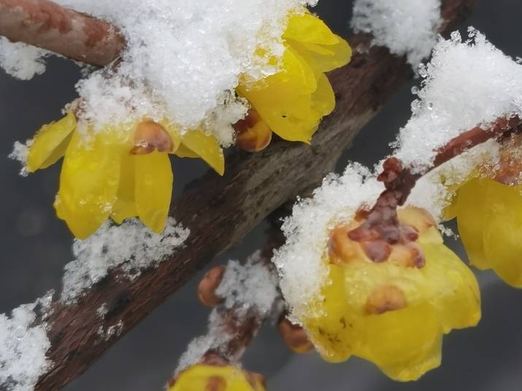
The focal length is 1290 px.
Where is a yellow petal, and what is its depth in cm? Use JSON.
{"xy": [90, 179], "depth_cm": 14.6}
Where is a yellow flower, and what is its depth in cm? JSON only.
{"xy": [117, 170], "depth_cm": 14.7}
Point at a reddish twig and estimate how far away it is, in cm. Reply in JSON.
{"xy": [469, 140], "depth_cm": 15.3}
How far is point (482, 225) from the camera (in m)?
0.162
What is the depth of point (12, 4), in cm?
14.2
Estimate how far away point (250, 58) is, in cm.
15.1
